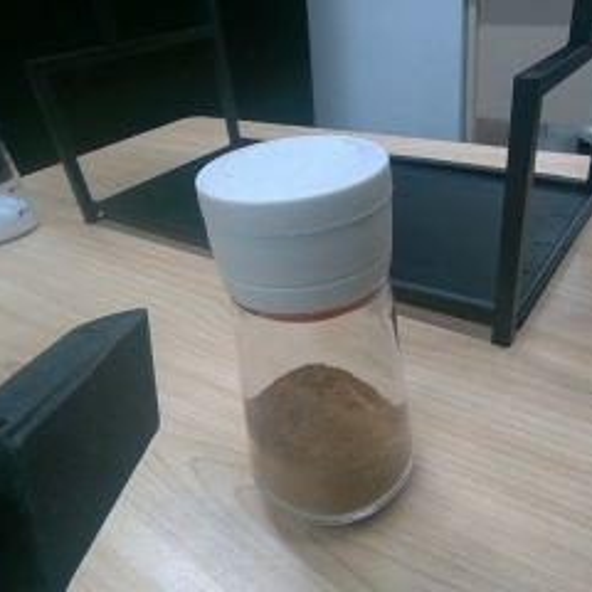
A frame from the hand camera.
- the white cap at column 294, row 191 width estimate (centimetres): 5.7
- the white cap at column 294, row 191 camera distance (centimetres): 15.4
